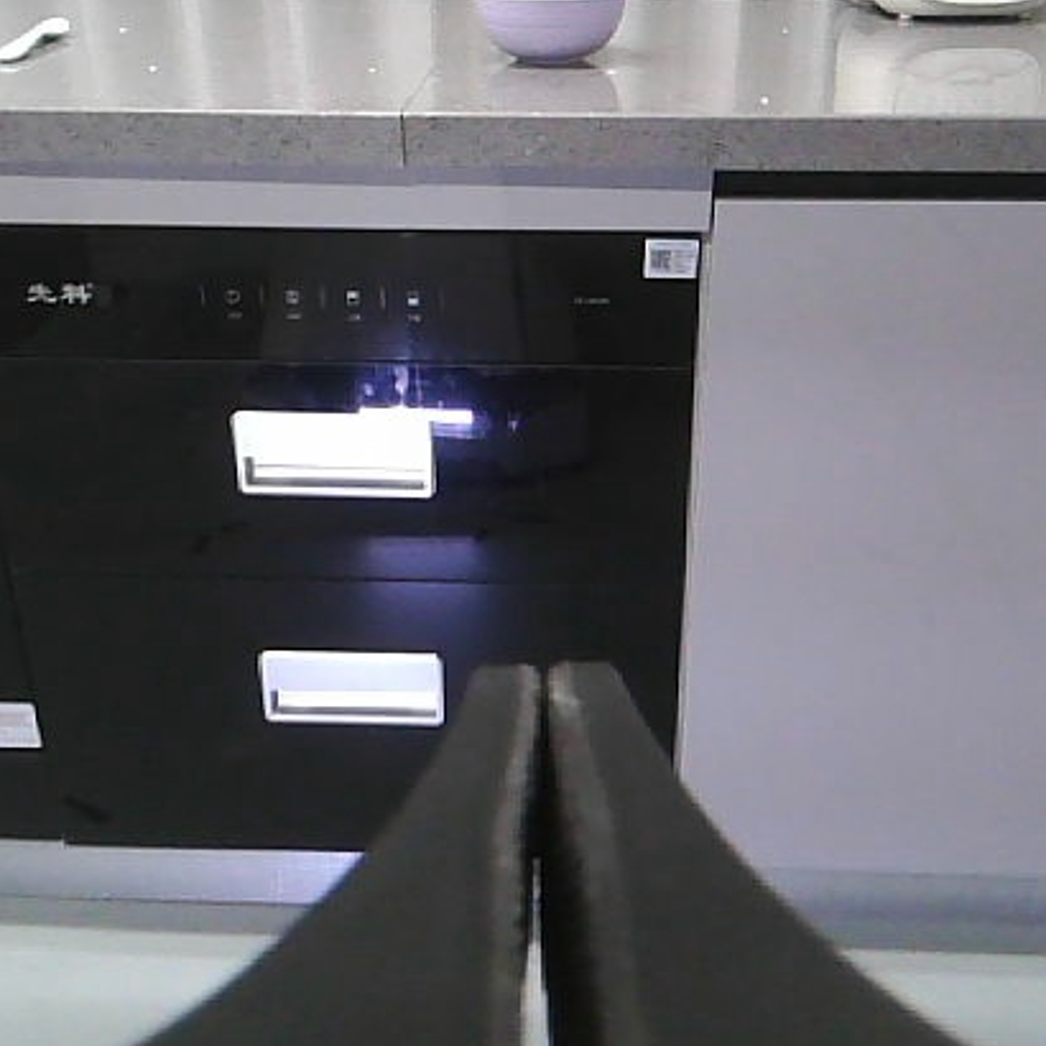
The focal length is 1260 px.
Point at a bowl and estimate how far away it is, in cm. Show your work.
Position in the image: (539, 21)
Endpoints: (483, 21), (618, 21)
Span in pixels = 618 − 483 = 135 px
Actual span ≈ 11.2 cm
Distance from the camera = focal length × actual span / span in pixels = 1260 × 11.2 / 135 = 104.5 cm
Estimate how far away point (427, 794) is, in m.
0.091
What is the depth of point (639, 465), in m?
1.038
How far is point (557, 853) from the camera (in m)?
0.096
